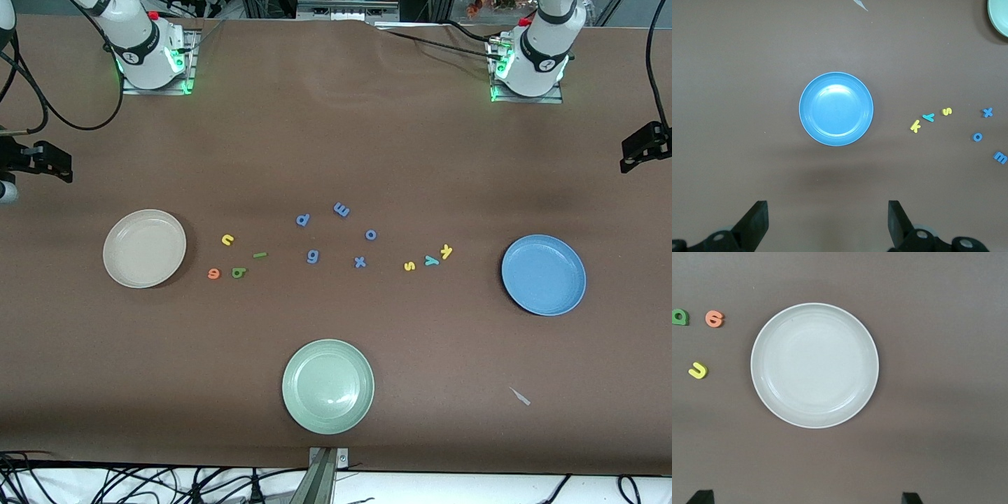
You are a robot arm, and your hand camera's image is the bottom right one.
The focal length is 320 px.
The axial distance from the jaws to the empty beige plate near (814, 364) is 14.2 in.
